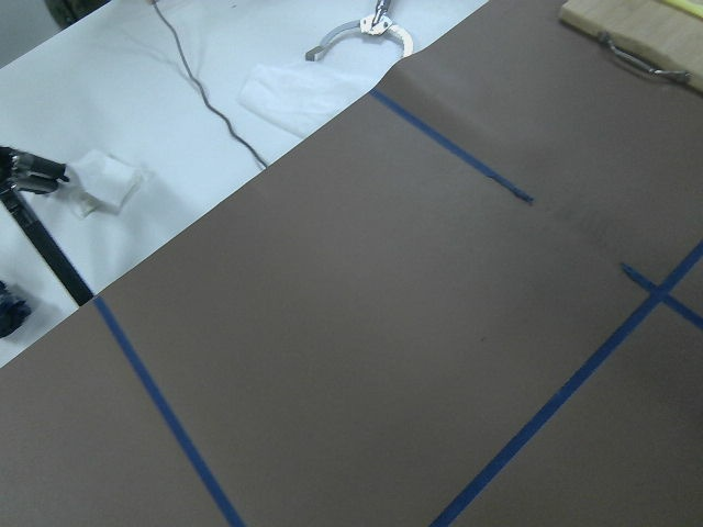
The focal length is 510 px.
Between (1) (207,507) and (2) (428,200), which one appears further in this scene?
(2) (428,200)

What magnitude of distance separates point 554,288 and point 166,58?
730 mm

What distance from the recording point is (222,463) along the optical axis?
0.45 meters

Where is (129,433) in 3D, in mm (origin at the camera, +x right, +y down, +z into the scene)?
(-207, 155, 474)

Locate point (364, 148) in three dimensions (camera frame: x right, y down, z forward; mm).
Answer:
(14, -137, 595)

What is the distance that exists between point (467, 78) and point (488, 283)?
279 mm

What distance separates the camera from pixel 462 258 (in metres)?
0.51

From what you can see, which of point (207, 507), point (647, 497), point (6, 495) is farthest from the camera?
point (6, 495)

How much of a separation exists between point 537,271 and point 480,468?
0.625 ft

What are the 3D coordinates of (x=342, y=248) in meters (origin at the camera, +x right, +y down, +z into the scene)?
(-0.010, -0.019, 0.536)

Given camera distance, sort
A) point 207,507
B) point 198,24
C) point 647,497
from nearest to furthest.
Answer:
1. point 647,497
2. point 207,507
3. point 198,24

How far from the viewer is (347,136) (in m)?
0.61

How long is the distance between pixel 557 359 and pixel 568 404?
0.129 feet

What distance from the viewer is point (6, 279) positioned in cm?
68.8

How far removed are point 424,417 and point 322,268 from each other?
18.0cm

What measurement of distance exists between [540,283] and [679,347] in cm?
12.5

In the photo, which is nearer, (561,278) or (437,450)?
(437,450)

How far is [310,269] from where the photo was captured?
20.82 inches

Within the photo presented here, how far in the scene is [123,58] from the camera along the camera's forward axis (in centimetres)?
87.4

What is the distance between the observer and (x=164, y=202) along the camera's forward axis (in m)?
0.71

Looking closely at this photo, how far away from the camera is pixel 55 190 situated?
74.3cm

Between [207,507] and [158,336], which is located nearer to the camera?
[207,507]

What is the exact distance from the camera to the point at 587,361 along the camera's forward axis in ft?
1.46
